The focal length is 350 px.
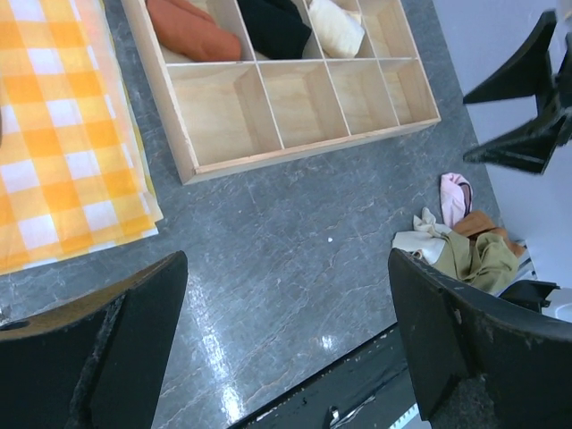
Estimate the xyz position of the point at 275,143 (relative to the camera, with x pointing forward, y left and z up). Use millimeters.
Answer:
(414, 18, 86)

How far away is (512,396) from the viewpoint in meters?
0.067

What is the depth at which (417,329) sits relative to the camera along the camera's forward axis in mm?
116

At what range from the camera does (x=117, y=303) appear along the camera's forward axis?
9.2cm

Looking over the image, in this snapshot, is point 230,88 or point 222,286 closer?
point 222,286

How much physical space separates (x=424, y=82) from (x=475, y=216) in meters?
0.255

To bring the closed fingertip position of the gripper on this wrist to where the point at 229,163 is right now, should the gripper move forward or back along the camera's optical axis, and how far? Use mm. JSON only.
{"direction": "forward", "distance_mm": 218}

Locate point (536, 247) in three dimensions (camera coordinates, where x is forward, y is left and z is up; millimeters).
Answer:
(751, -533, -67)

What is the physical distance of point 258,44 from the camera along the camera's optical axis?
442 millimetres

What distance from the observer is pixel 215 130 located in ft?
1.364

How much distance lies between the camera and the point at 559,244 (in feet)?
2.350

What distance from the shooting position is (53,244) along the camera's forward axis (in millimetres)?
307

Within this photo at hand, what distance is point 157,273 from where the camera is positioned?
11.7 centimetres

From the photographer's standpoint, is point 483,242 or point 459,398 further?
point 483,242

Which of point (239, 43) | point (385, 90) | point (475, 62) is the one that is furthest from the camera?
point (475, 62)

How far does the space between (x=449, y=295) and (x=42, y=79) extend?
1.289ft

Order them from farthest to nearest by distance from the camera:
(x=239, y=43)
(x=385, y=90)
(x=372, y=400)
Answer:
(x=385, y=90) > (x=372, y=400) > (x=239, y=43)

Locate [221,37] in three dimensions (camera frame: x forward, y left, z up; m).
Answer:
(0.393, 0.079, 0.203)

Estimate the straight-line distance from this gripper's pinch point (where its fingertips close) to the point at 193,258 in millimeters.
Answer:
253

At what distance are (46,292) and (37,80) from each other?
0.197 meters

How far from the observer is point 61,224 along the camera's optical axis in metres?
0.313

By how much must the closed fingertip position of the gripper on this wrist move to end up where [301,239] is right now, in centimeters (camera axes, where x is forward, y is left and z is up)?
(30.9, -1.5, -1.1)

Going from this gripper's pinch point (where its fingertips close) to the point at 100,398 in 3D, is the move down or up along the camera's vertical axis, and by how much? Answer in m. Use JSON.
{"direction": "down", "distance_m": 0.025}

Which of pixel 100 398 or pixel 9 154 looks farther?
pixel 9 154

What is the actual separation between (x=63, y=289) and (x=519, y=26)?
0.846m

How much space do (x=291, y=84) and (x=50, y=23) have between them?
0.281 metres

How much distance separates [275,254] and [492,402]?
1.198 ft
